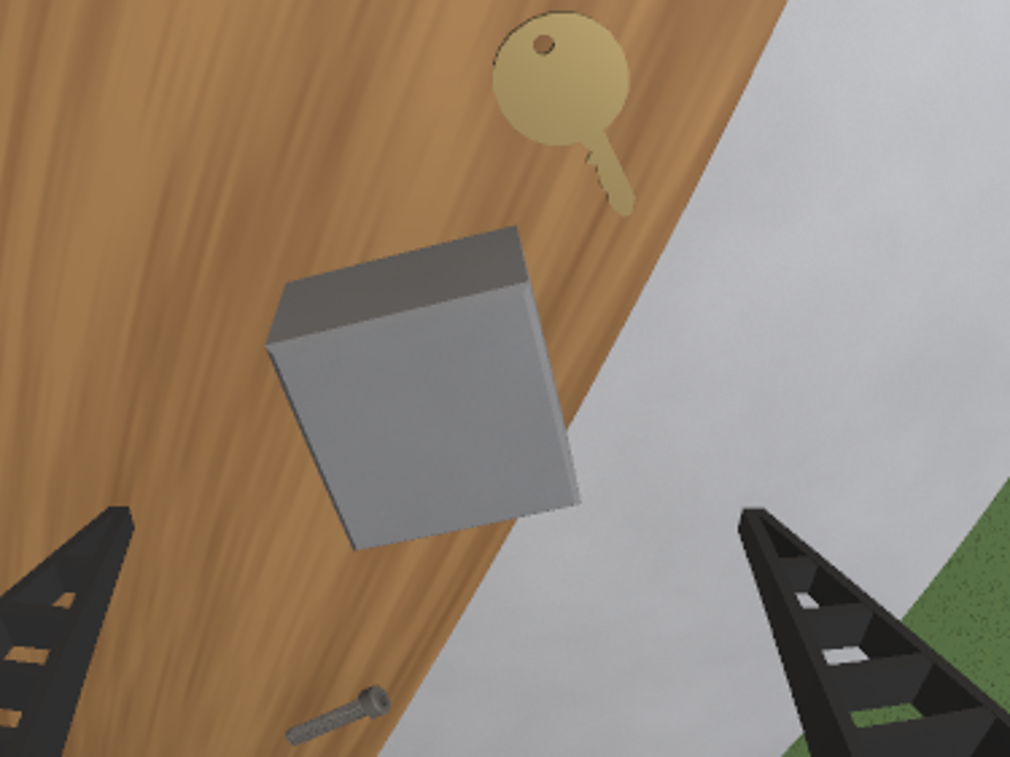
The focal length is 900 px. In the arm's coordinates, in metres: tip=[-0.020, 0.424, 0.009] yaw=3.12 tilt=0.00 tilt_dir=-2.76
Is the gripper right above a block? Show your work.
Block: at (426, 389)
Going straight down, the gripper lands at: (435, 423)
Offset right in the picture ~ -0.002 m
Offset up in the picture ~ 0.008 m
Picture right, in the arm's axes = (cos(yaw), sin(yaw)) = (cos(3.12), sin(3.12)) = (-1.000, 0.022)
Picture up, in the arm's axes = (-sin(yaw), cos(yaw)) = (-0.022, -1.000)
Move = offset right * picture right + offset up * picture up = -0.002 * (-1.000, 0.022) + 0.008 * (-0.022, -1.000) = (0.002, -0.008) m
New position = tip + move = (-0.020, 0.424) + (0.002, -0.008) = (-0.018, 0.416) m
Distance to move = sqrt(0.002**2 + (-0.008)**2) = 0.008 m
Lined up (within 0.02 m)? 0.008 < 0.02, so yes
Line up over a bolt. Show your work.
Bolt: at (351, 709)
Going straight down, the gripper lands at: (435, 423)
Offset right in the picture ~ -0.025 m
Offset up in the picture ~ -0.121 m
Picture right, in the arm's axes = (cos(yaw), sin(yaw)) = (cos(3.12), sin(3.12)) = (-1.000, 0.022)
Picture up, in the arm's axes = (-sin(yaw), cos(yaw)) = (-0.022, -1.000)
Move = offset right * picture right + offset up * picture up = -0.025 * (-1.000, 0.022) + (-0.121) * (-0.022, -1.000) = (0.028, 0.120) m
New position = tip + move = (-0.020, 0.424) + (0.028, 0.120) = (0.008, 0.544) m
Distance to move = sqrt(0.028**2 + 0.120**2) = 0.123 m
Already lined up (within 0.02 m)? 0.123 >= 0.02, so no
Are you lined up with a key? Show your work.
Key: at (566, 90)
Going straight down, the gripper lands at: (435, 423)
Offset right in the picture ~ 0.025 m
Offset up in the picture ~ 0.059 m
Picture right, in the arm's axes = (cos(yaw), sin(yaw)) = (cos(3.12), sin(3.12)) = (-1.000, 0.022)
Picture up, in the arm's axes = (-sin(yaw), cos(yaw)) = (-0.022, -1.000)
Move = offset right * picture right + offset up * picture up = 0.025 * (-1.000, 0.022) + 0.059 * (-0.022, -1.000) = (-0.026, -0.058) m
New position = tip + move = (-0.020, 0.424) + (-0.026, -0.058) = (-0.046, 0.366) m
Distance to move = sqrt((-0.026)**2 + (-0.058)**2) = 0.064 m
Lined up (within 0.02 m)? 0.064 >= 0.02, so no
